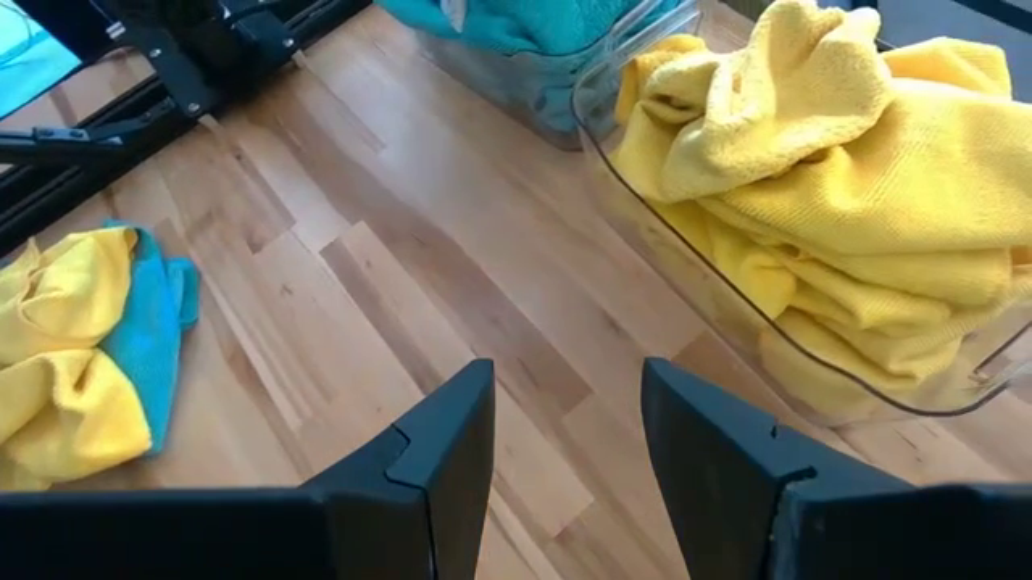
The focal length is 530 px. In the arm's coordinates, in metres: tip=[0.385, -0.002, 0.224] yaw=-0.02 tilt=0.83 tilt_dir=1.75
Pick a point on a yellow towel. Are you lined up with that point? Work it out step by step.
Yellow towel: pixel (826, 155)
Spot straight below the gripper: (623, 488)
Error right in the picture ≈ 0.109 m
Error up in the picture ≈ 0.134 m
Picture right, in the arm's axes = (cos(yaw), sin(yaw)) = (cos(-0.02), sin(-0.02)) = (1.000, -0.020)
Picture up, in the arm's axes = (-sin(yaw), cos(yaw)) = (0.020, 1.000)
Move = error right × picture right + error up × picture up = 0.109 × (1.000, -0.020) + 0.134 × (0.020, 1.000) = (0.112, 0.132) m
New position = tip + move = (0.385, -0.002) + (0.112, 0.132) = (0.497, 0.130) m
Distance to move = √(0.112² + 0.132²) = 0.173 m
Lined up (within 0.02 m)? 0.173 ≥ 0.02, so no
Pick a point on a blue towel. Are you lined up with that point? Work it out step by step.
Blue towel: pixel (141, 343)
Spot straight below the gripper: (623, 488)
Error right in the picture ≈ -0.344 m
Error up in the picture ≈ 0.099 m
Picture right, in the arm's axes = (cos(yaw), sin(yaw)) = (cos(-0.02), sin(-0.02)) = (1.000, -0.020)
Picture up, in the arm's axes = (-sin(yaw), cos(yaw)) = (0.020, 1.000)
Move = error right × picture right + error up × picture up = -0.344 × (1.000, -0.020) + 0.099 × (0.020, 1.000) = (-0.342, 0.106) m
New position = tip + move = (0.385, -0.002) + (-0.342, 0.106) = (0.043, 0.104) m
Distance to move = √((-0.342)² + 0.106²) = 0.358 m
Lined up (within 0.02 m)? 0.358 ≥ 0.02, so no
